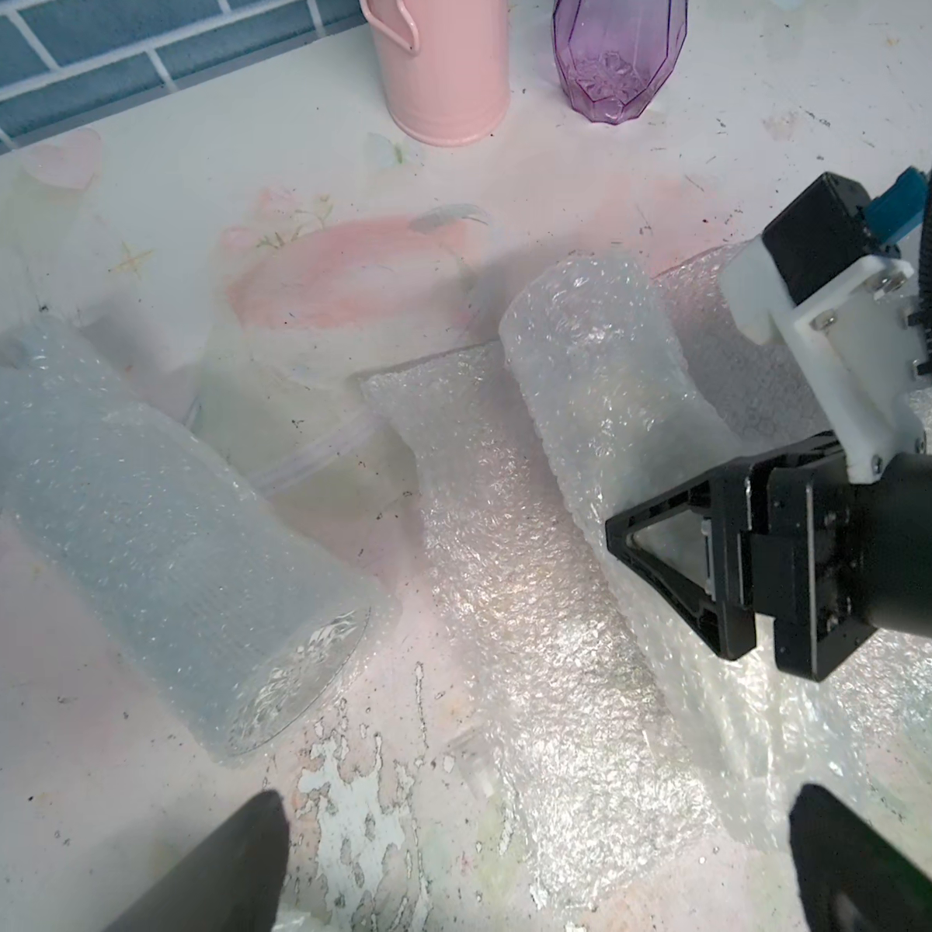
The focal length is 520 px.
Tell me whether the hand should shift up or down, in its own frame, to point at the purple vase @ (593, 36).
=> Up
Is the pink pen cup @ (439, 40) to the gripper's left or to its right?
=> Left
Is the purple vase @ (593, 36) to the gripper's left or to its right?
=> Right
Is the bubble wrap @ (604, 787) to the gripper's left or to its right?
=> Right
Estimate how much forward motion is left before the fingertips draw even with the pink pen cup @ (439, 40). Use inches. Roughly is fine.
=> 13in
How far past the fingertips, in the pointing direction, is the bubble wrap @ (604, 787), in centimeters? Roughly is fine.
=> 13cm
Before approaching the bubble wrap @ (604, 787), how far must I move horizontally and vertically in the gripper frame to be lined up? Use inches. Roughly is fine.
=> 1in right, then 7in down
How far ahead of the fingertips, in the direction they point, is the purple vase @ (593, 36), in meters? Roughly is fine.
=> 0.37m
